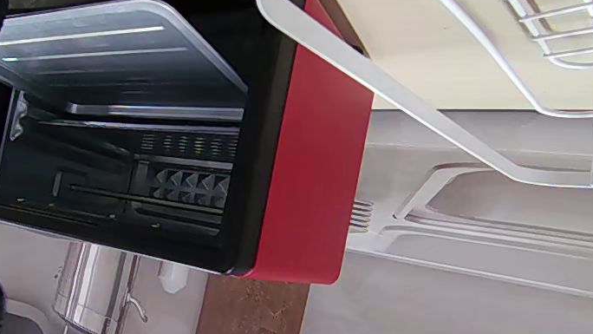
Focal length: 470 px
(1) Point (81,153) and point (22,136): which is further from the camera?
Solution: point (81,153)
(2) What's the depth to point (549,224) (inches)? Number only.
Solution: 18.8
(3) Kindly provide the distance between point (239,290) and point (35,3). Answer in inches. Number only.
Solution: 15.0
(4) How far back from the lens is point (298,315) (inches)? Number only.
Solution: 22.2
